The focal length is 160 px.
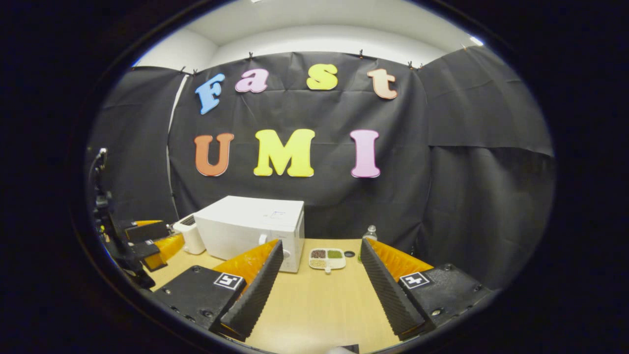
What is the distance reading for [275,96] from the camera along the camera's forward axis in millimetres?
804

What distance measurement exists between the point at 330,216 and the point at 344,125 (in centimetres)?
59.4

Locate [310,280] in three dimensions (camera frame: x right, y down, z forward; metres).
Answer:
(-0.025, 0.431, 0.487)

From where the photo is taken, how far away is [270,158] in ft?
2.842

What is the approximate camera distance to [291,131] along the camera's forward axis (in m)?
0.847

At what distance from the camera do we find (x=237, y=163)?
83.0 centimetres

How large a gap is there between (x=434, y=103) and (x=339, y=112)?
24.53 inches

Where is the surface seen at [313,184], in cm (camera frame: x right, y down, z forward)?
(-2.0, 2.2, 87.0)

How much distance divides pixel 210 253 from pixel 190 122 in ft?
3.200

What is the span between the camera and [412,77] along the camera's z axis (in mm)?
706

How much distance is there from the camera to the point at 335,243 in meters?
0.775

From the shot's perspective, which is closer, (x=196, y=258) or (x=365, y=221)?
(x=196, y=258)

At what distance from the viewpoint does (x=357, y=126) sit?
0.816 m

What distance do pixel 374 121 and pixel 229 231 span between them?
0.929m

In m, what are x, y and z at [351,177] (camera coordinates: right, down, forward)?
(0.188, -0.018, 0.851)

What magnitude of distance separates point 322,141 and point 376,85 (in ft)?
1.783

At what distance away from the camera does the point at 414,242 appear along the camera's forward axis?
0.864 m

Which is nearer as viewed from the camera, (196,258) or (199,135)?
(196,258)

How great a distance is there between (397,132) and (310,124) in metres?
0.508

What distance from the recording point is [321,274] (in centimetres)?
52.8
